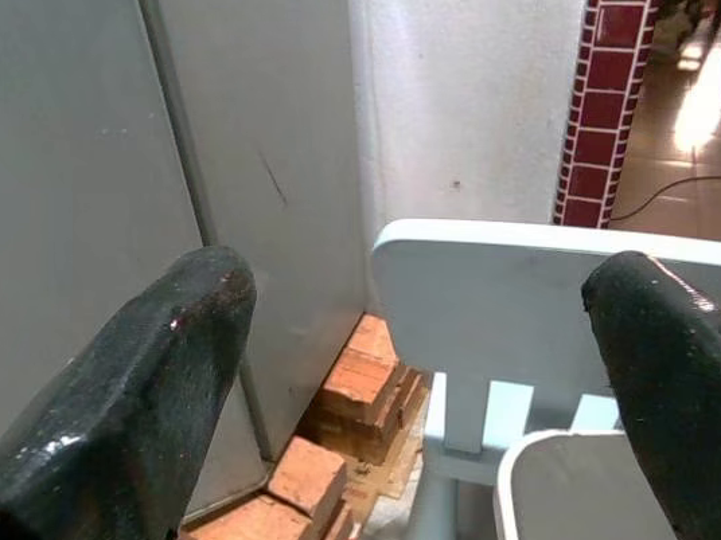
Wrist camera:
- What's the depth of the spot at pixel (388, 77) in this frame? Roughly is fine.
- ~796 millimeters
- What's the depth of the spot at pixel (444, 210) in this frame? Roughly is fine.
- ~877 millimeters
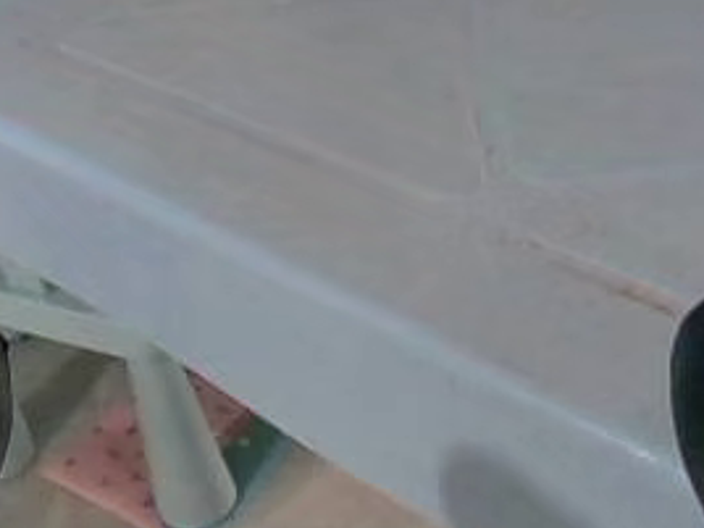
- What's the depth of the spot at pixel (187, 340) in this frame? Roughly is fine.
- ~227 millimeters
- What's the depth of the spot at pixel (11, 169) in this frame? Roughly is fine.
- ~250 millimeters
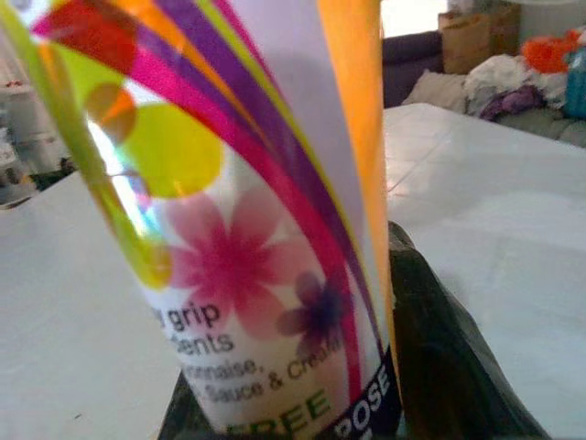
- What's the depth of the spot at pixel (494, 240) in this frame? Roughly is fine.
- ~267 millimeters
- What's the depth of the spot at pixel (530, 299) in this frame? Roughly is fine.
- ~209 millimeters
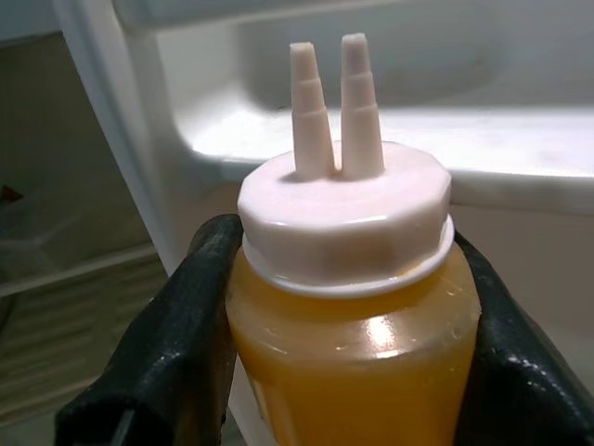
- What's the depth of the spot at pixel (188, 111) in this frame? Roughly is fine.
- ~113 millimeters
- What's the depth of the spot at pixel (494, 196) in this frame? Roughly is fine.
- ~68 millimeters
